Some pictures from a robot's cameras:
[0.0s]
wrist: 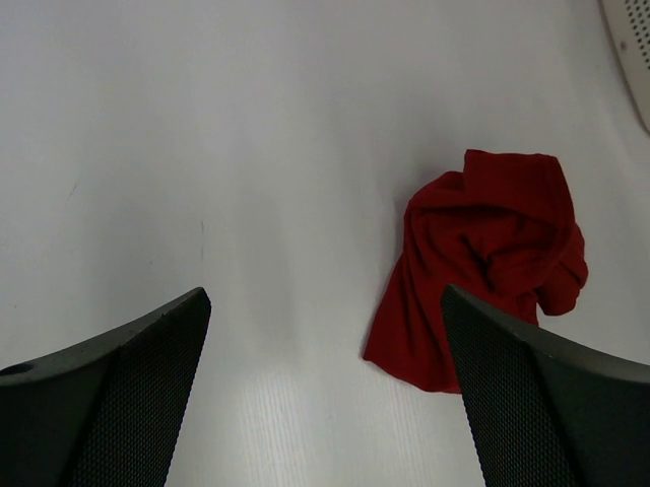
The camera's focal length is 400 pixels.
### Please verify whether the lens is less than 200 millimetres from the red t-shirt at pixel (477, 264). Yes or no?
no

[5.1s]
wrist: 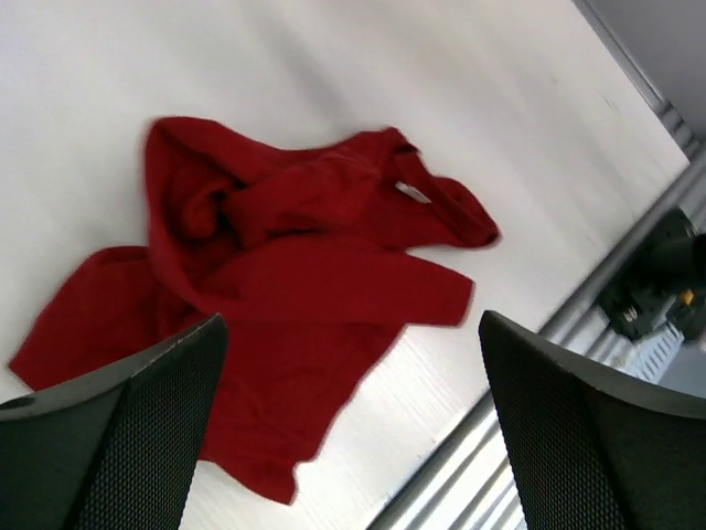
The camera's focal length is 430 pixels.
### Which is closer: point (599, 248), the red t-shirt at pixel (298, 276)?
The red t-shirt at pixel (298, 276) is closest.

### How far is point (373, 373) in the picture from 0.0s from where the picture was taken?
373 millimetres.

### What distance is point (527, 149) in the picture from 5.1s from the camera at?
About 495 millimetres from the camera.

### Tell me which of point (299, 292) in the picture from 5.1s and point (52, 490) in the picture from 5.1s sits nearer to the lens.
That's point (52, 490) in the picture from 5.1s.

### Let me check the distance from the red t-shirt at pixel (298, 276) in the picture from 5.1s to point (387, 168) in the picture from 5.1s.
It's about 145 millimetres.

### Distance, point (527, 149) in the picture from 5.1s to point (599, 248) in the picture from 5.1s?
My estimate is 144 millimetres.

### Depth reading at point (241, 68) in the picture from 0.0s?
Its depth is about 410 millimetres.

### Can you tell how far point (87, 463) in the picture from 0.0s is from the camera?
Its depth is about 75 millimetres.

